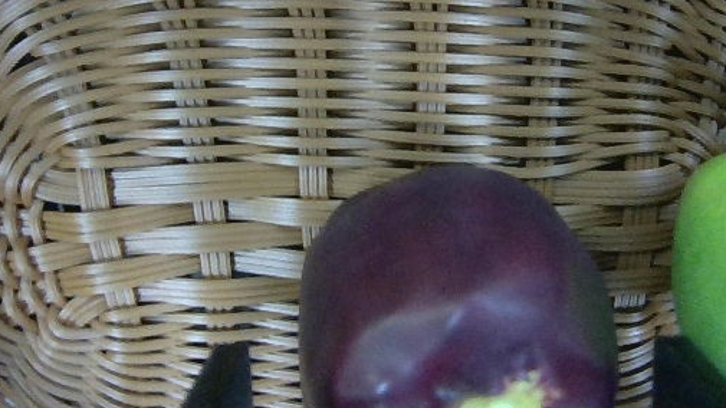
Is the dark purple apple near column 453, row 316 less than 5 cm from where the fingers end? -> Yes.
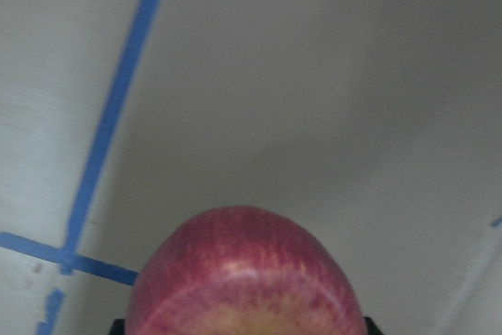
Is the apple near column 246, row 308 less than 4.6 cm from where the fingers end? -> Yes.
